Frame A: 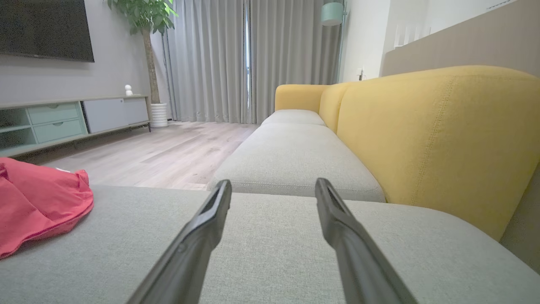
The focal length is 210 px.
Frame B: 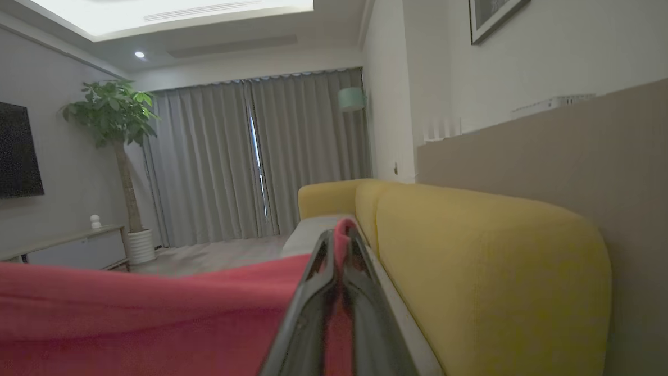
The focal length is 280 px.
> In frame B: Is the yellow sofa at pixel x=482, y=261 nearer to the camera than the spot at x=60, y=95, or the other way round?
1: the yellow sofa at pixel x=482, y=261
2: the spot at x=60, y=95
1
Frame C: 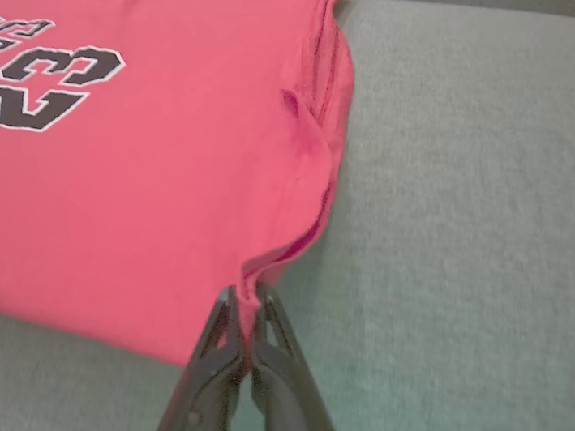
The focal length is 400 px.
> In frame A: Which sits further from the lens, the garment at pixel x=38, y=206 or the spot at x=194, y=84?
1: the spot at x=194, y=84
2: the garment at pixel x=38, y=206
1
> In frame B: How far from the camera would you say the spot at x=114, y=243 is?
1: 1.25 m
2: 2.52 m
2
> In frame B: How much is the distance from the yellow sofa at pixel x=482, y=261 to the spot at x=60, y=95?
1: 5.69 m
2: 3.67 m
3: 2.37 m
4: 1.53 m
2
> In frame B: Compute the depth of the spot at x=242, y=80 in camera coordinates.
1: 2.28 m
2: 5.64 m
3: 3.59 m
3
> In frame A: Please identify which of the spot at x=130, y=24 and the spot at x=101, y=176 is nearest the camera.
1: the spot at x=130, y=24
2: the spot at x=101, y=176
2
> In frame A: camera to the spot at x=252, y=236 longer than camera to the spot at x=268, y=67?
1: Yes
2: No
2
